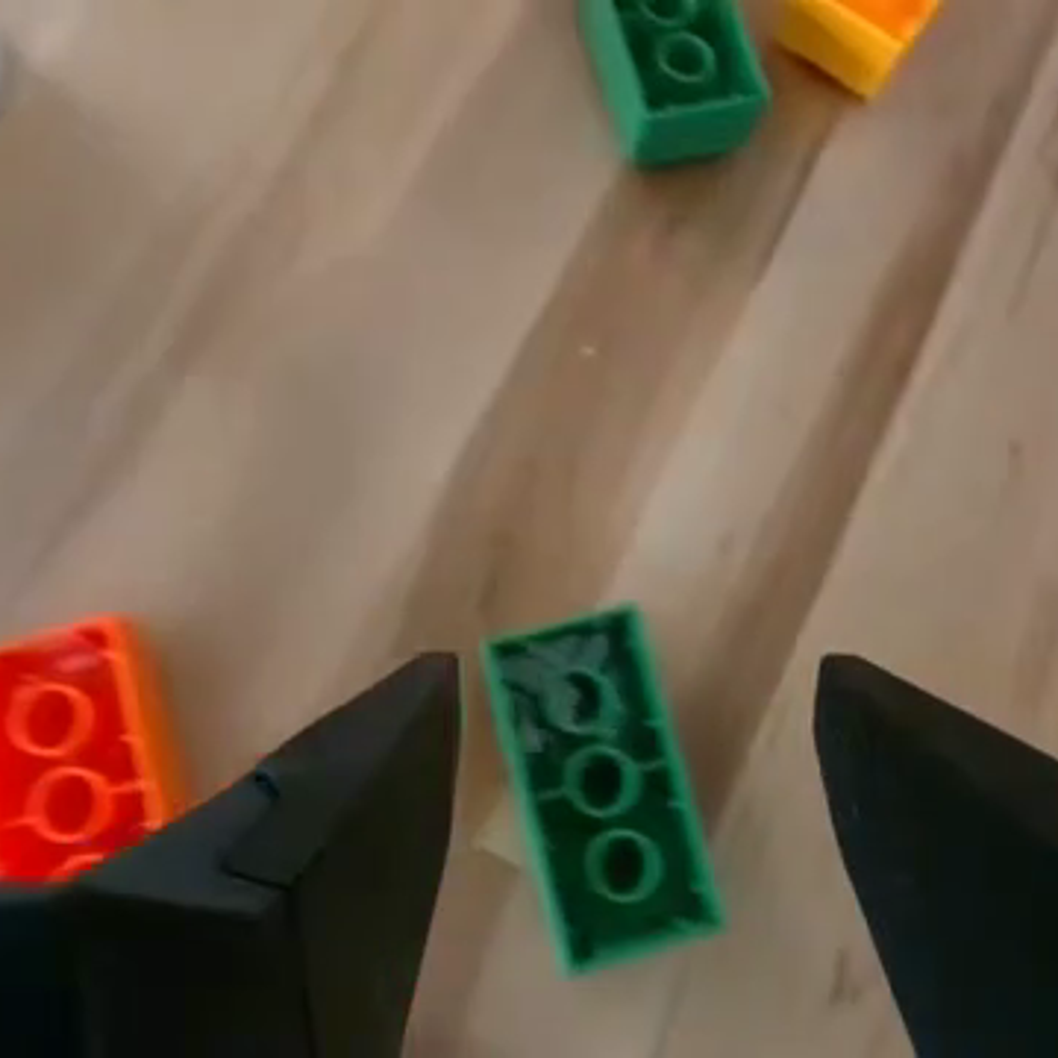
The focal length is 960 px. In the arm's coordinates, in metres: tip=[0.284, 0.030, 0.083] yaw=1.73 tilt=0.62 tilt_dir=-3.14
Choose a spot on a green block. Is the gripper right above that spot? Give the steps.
Green block: at (598, 780)
Spot straight below the gripper: (578, 740)
Gap right in the image ≈ 0.005 m
Gap up in the image ≈ -0.007 m
Image right, in the arm's axes = (cos(yaw), sin(yaw)) = (cos(1.73), sin(1.73)) = (-0.159, 0.987)
Image up, in the arm's axes = (-sin(yaw), cos(yaw)) = (-0.987, -0.159)
Move = gap right × image right + gap up × image up = 0.005 × (-0.159, 0.987) + (-0.007) × (-0.987, -0.159) = (0.006, 0.006) m
Target = tip + move = (0.284, 0.030) + (0.006, 0.006) = (0.290, 0.036) m
Distance to move = √(0.006² + 0.006²) = 0.008 m
Lined up (within 0.02 m)? 0.008 < 0.02, so yes
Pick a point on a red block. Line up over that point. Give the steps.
Red block: at (57, 747)
Spot straight below the gripper: (578, 740)
Gap right in the image ≈ -0.097 m
Gap up in the image ≈ -0.002 m
Image right, in the arm's axes = (cos(yaw), sin(yaw)) = (cos(1.73), sin(1.73)) = (-0.159, 0.987)
Image up, in the arm's axes = (-sin(yaw), cos(yaw)) = (-0.987, -0.159)
Move = gap right × image right + gap up × image up = -0.097 × (-0.159, 0.987) + (-0.002) × (-0.987, -0.159) = (0.017, -0.095) m
Target = tip + move = (0.284, 0.030) + (0.017, -0.095) = (0.301, -0.065) m
Distance to move = √(0.017² + (-0.095)²) = 0.097 m
Lined up already (within 0.02 m)? 0.097 ≥ 0.02, so no
